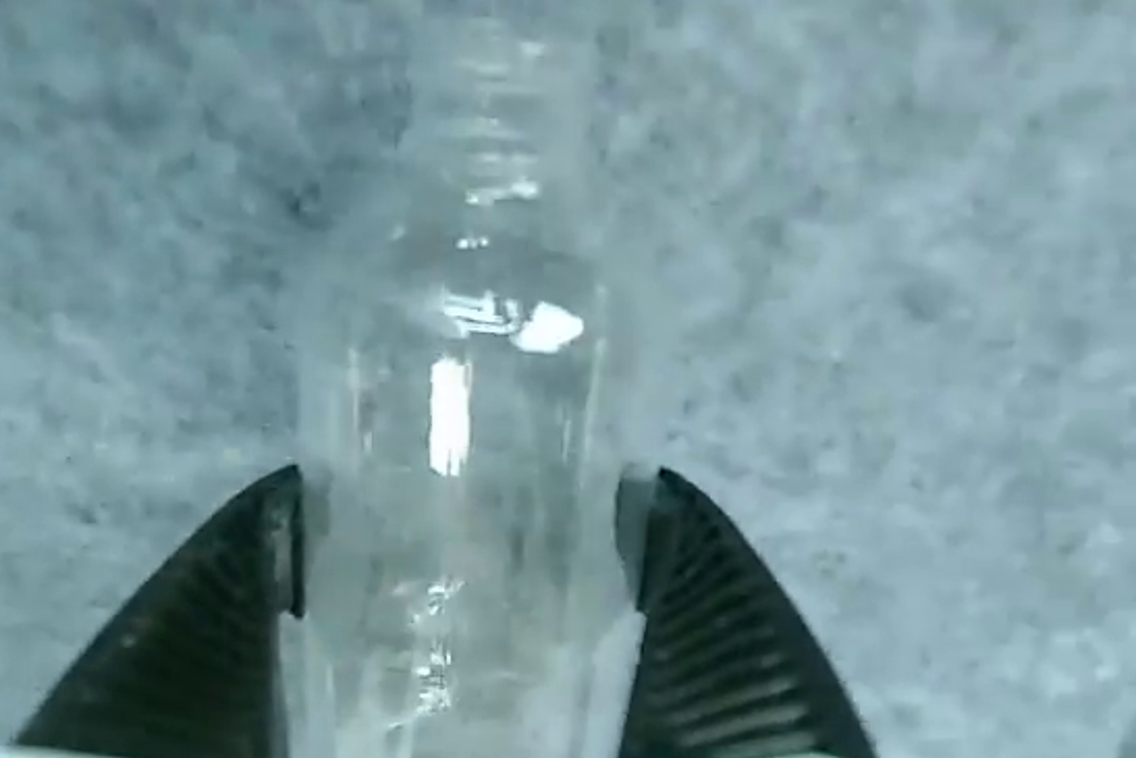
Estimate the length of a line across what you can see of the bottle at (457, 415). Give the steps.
True size ≈ 4.1 cm
Endpoints: (300, 417), (605, 415)
Size in the image = sqrt((605 - 300)^2 + (417 - 415)^2) = 305 px
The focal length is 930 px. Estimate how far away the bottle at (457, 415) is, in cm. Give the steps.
Distance from the camera = focal length * true size / size in the image = 930 * 4.1 / 305 = 12.5 cm
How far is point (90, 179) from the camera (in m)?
0.116
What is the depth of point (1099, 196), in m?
0.116
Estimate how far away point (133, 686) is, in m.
0.081
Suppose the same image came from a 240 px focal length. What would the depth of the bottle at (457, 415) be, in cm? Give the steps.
Distance from the camera = focal length * true size / size in the image = 240 * 4.1 / 305 = 3.2 cm
